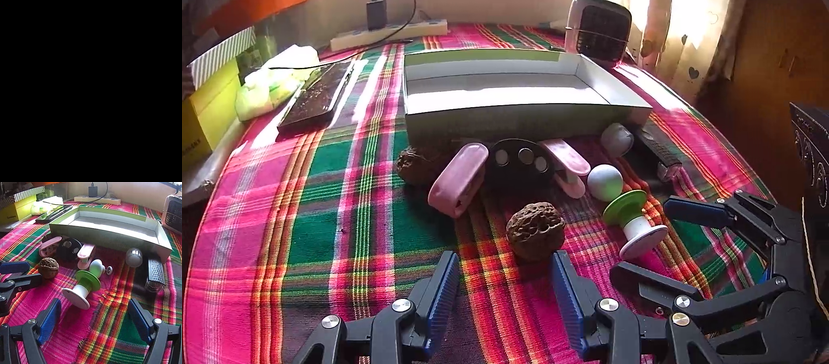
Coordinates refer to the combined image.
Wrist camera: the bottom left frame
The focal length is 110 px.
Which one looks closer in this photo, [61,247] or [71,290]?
[71,290]

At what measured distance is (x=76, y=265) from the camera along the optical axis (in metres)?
0.16

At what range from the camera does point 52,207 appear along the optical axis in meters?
0.37

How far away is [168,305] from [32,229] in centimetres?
37.4

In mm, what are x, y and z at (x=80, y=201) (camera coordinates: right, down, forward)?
(-61, -398, 491)

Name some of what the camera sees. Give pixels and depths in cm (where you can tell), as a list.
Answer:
- grey cap (134,259): 14.6 cm
- open white-and-green box (111,229)
- black grater (155,275): 11.9 cm
- brown walnut (48,268): 13.3 cm
- small heater (178,217)
- black disc (69,249): 16.6 cm

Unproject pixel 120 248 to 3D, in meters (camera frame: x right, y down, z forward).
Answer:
(0.053, -0.044, 0.179)

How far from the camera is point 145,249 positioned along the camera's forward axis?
0.531ft

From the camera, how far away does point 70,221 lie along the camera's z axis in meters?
0.26

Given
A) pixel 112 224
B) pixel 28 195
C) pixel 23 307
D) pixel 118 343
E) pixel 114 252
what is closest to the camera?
pixel 118 343

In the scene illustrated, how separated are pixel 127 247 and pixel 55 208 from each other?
0.37 meters

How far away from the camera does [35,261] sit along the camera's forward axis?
17.5 centimetres

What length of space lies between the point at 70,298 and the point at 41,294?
1.98 inches

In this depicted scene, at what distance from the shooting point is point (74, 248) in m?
0.17

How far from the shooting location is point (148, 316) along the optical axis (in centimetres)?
7.5

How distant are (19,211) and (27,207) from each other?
54 millimetres

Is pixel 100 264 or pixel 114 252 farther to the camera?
pixel 114 252

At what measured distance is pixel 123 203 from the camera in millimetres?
482
